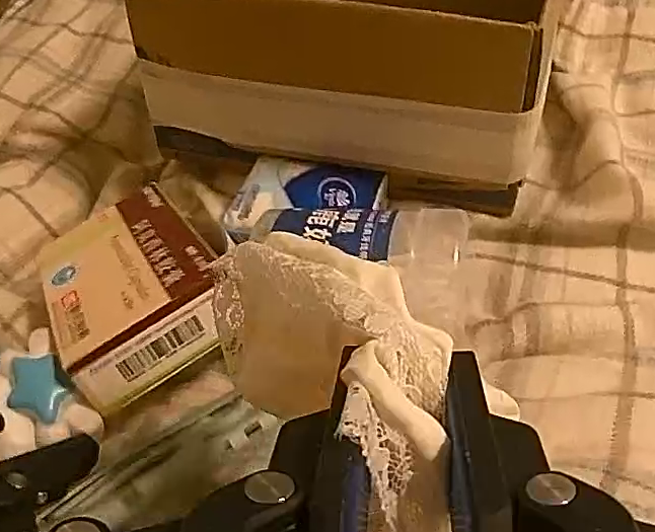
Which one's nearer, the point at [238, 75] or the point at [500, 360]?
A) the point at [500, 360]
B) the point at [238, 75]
A
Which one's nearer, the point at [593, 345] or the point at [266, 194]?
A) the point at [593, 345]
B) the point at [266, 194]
A
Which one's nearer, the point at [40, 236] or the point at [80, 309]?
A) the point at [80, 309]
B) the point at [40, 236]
A
